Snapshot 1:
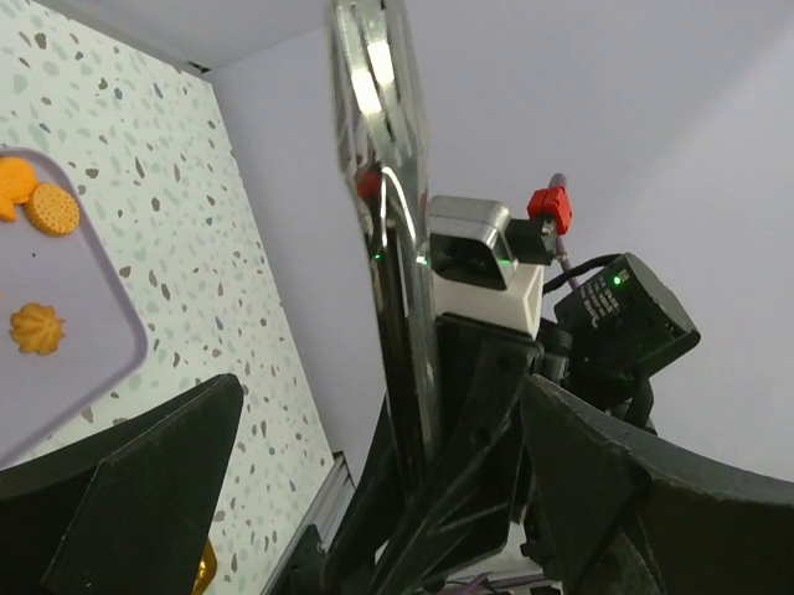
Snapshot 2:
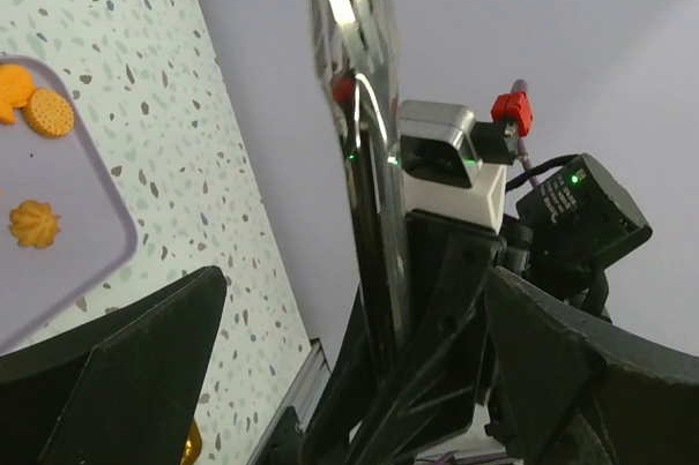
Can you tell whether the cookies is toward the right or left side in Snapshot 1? left
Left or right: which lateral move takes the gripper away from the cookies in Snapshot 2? right
